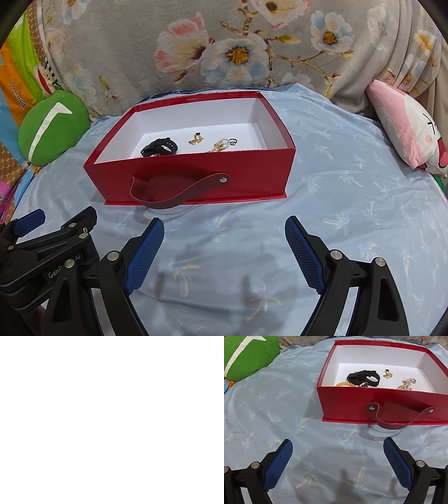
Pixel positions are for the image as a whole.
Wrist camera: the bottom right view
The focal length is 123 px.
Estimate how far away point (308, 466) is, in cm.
19.6
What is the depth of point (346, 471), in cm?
18.7
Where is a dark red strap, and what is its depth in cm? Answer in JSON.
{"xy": [390, 426], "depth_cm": 18.9}
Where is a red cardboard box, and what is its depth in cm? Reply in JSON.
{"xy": [389, 402], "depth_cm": 20.1}
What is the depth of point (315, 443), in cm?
23.0
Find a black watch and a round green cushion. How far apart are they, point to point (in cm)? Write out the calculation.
Black watch: at (364, 377), depth ≈ 32.0 cm
Round green cushion: at (246, 351), depth ≈ 42.6 cm
Gap across the image ≈ 53.3 cm
Depth gap = 42.6 − 32.0 = 10.6 cm
Straight-line distance = √(gap across the image² + depth gap²) = √(53.3² + 10.6²) = 54.3 cm
